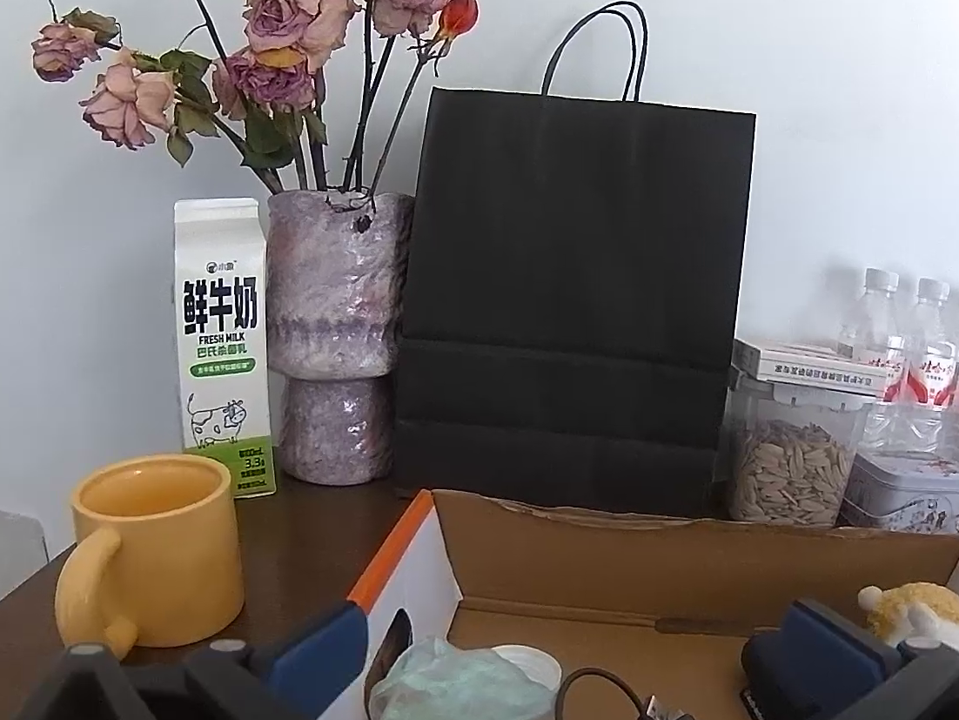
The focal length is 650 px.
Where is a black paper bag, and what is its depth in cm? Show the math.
Position in the image: (580, 299)
Edge pixels: (413, 231), (740, 272)
Size in the image = √((740 − 413)² + (272 − 231)²) = 330 px
Actual size ≈ 24.8 cm
Depth = focal length × actual size / size in the image = 650 × 24.8 / 330 = 48.8 cm
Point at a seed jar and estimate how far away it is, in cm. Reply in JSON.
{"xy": [794, 456], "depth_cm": 50.2}
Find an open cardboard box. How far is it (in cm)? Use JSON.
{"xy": [702, 561], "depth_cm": 35.0}
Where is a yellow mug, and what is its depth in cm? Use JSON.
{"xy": [154, 552], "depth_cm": 26.4}
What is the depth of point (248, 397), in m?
0.452
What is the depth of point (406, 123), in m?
0.521
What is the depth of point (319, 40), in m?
0.344
